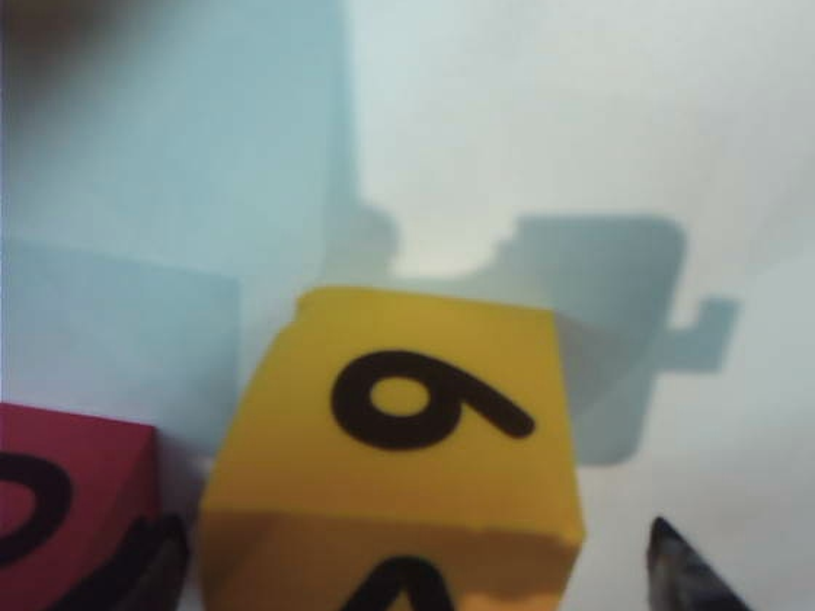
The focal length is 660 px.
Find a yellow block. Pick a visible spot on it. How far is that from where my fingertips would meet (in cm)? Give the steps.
Where the fingertips would meet: at (413, 541), depth ≈ 9.5 cm
Yellow block: at (396, 437), depth ≈ 9.2 cm
Forward = object depth - fingertip depth = 9.2 - 9.5 = -0.3 cm
Right of the fingertips ≈ -0.2 cm
Down from the fingertips ≈ -1.6 cm
Total distance = √(forward² + right² + down²) = √((-0.3)² + (-0.2)² + (-1.6)²) = 1.6 cm
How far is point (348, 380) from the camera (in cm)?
9.9
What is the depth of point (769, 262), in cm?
12.3
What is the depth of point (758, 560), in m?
0.172
